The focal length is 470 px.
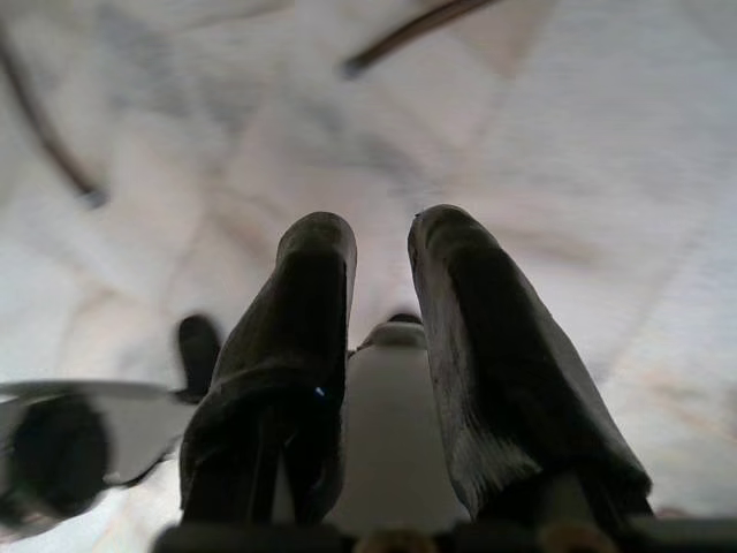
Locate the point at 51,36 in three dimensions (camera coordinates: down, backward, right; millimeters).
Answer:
(-385, -773, -523)

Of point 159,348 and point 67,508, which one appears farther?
point 159,348

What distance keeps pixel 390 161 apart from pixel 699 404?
0.53 metres

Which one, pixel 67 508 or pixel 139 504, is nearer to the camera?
pixel 67 508

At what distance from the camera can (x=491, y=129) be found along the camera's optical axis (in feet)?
2.06

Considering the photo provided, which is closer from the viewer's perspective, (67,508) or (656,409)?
(67,508)

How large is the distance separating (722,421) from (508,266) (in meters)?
0.72

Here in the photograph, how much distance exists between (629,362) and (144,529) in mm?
725

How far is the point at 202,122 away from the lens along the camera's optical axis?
0.68m

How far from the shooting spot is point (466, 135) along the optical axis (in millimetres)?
627

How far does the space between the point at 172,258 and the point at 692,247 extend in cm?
71.8

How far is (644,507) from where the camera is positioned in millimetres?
74

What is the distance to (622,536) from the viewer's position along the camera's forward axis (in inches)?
2.54

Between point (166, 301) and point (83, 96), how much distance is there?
37.5cm

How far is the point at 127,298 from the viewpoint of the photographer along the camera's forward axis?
66.2 cm

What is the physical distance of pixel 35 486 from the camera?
0.989 feet

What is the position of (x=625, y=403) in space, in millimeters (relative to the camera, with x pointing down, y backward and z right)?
(185, -614, 354)

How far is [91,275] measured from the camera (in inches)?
26.38

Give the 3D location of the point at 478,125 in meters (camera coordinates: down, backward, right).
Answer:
(-0.194, -0.627, 0.156)

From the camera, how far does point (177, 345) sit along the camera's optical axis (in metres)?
0.60

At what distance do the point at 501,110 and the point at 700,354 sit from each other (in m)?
0.42
